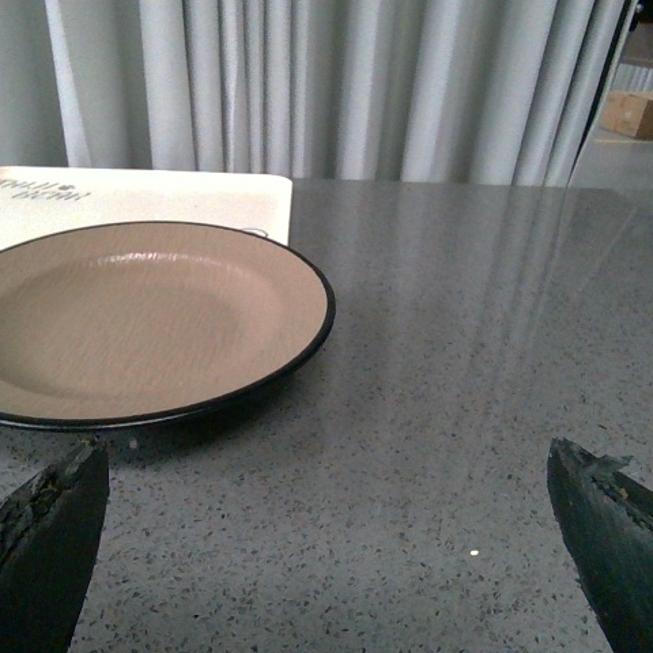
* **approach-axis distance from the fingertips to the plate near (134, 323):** 8.6in
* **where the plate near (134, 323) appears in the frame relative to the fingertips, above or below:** Above
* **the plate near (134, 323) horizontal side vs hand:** Left
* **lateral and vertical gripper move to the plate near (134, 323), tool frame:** 3.7in left, 3.7in down
